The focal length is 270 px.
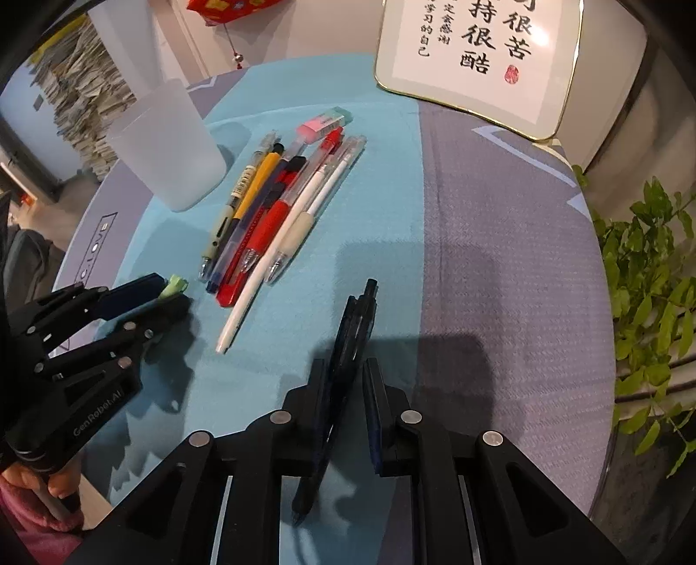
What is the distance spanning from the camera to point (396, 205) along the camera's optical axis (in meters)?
0.163

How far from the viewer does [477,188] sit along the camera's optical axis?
0.532 feet

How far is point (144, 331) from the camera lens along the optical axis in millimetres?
115

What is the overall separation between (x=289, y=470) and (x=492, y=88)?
0.302 m

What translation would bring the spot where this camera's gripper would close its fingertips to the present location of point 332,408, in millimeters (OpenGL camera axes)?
(-8, -16, 10)

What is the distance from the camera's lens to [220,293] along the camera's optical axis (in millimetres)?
150

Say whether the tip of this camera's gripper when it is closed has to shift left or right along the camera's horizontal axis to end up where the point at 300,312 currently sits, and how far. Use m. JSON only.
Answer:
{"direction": "left", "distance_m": 0.026}

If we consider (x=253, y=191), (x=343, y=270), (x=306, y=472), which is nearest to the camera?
(x=306, y=472)

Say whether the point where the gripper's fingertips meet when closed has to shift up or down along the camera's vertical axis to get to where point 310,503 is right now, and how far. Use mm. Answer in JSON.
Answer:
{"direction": "down", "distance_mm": 68}

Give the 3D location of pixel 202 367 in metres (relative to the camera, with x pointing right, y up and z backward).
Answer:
(-0.085, -0.042, -0.139)

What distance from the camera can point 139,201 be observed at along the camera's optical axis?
20.4 cm

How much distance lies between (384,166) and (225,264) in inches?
5.04

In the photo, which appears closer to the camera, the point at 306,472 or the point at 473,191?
the point at 306,472

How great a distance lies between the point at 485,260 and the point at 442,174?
0.235 ft

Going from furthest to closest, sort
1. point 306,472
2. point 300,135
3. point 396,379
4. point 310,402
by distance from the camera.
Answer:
1. point 300,135
2. point 396,379
3. point 310,402
4. point 306,472

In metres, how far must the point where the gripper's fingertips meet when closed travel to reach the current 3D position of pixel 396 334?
0.030

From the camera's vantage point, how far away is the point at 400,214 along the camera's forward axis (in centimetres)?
16.0

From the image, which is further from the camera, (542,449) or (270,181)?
(270,181)

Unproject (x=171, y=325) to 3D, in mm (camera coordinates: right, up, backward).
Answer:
(-114, -19, -148)

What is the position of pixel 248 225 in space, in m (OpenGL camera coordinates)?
(-0.063, 0.046, -0.160)

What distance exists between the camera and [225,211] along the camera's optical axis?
0.165 meters

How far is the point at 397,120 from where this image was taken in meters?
0.195

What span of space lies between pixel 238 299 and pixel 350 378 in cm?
8.2

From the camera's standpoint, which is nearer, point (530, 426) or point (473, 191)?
point (530, 426)

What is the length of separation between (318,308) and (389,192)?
0.090 meters

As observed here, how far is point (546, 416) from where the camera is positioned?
0.350ft

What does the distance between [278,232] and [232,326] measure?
61 millimetres
